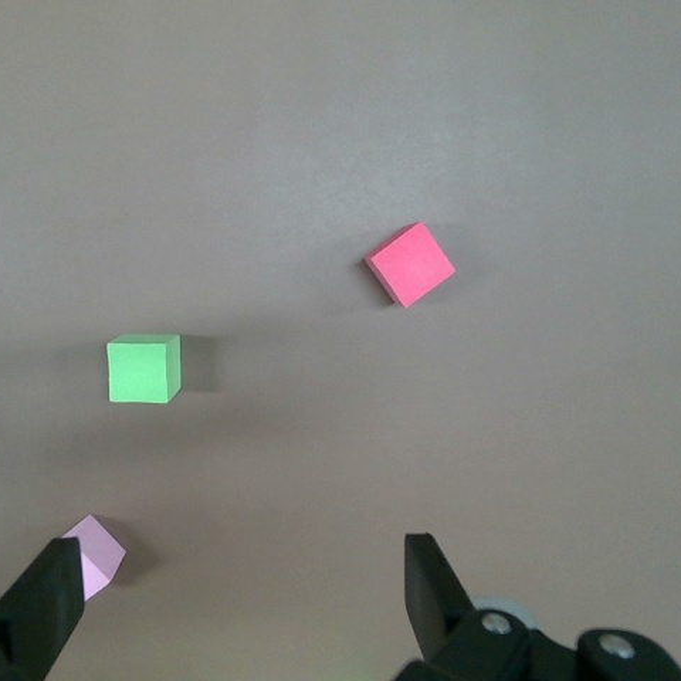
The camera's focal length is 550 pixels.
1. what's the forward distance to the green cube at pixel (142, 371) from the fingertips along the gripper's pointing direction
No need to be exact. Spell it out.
thirty-eight centimetres
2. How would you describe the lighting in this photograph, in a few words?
Dim and soft, with faint shadows.
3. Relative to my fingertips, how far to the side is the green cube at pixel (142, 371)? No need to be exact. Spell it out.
twelve centimetres to the left
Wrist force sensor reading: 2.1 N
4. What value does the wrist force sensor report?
The wrist force sensor reports 2.1 N.
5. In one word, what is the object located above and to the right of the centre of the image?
Cube
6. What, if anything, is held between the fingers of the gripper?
Nothing is held between the fingers of the gripper.
